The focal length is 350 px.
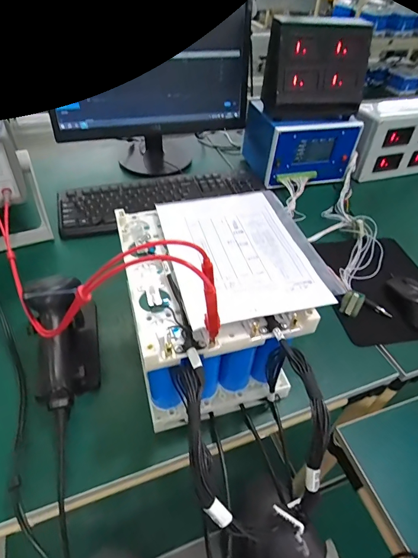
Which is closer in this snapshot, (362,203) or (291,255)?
(291,255)

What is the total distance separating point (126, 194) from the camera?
0.722m

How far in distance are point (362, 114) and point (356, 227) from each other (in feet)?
0.808

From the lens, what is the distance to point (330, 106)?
2.358ft

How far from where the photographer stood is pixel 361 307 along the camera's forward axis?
557mm

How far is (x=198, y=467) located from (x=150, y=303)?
16.1 cm

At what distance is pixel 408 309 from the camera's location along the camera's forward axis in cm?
54.3

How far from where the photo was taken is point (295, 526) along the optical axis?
0.976 ft

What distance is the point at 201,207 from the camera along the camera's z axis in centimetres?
46.0

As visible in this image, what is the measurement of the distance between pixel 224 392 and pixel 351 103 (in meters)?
0.614

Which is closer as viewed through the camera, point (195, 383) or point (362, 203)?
point (195, 383)

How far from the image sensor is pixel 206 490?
0.261 m

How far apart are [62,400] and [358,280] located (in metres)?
0.481

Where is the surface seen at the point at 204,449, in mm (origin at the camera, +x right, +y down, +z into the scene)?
(-3, 132, 274)

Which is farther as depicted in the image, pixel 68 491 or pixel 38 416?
pixel 38 416

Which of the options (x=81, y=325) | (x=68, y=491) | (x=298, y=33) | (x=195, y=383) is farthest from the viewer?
(x=298, y=33)

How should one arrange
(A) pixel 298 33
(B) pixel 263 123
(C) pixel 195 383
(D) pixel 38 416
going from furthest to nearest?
1. (B) pixel 263 123
2. (A) pixel 298 33
3. (D) pixel 38 416
4. (C) pixel 195 383

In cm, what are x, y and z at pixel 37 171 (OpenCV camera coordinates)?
(-38.6, -24.2, 79.8)

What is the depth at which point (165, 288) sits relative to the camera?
380 mm

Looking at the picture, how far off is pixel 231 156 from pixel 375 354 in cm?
59.3

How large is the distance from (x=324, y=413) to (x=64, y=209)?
59.4 centimetres

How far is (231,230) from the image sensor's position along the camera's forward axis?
43.1 cm

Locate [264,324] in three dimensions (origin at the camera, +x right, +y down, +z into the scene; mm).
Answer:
(55, 45, 351)
